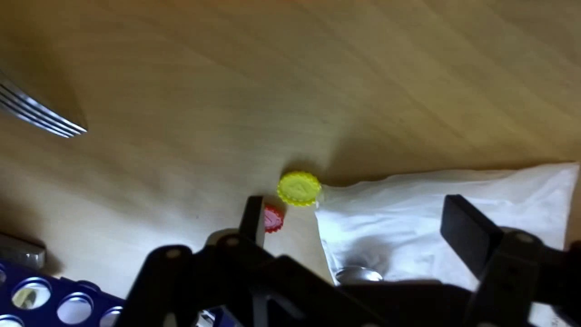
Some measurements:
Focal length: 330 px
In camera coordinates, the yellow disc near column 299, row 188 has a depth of 0.245 m.
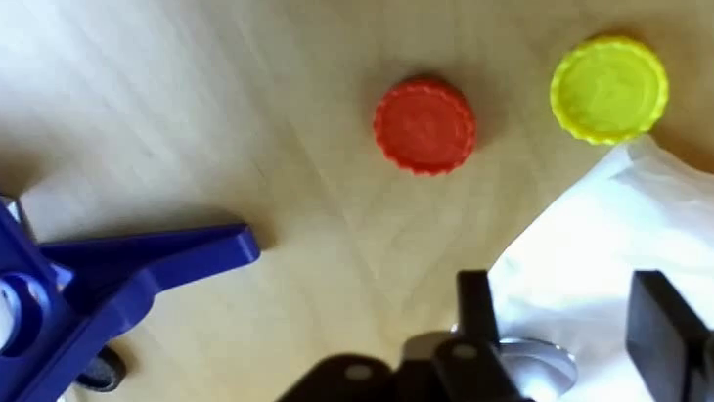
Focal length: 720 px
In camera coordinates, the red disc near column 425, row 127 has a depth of 0.222 m.
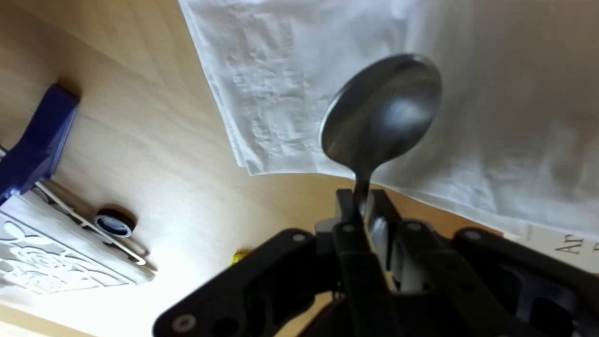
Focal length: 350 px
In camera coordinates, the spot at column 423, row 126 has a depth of 0.146 m.
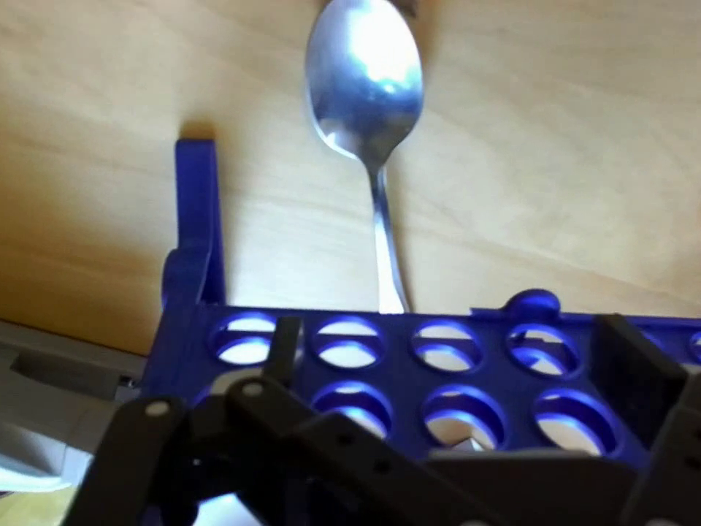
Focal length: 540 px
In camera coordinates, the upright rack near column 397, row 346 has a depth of 0.164 m.
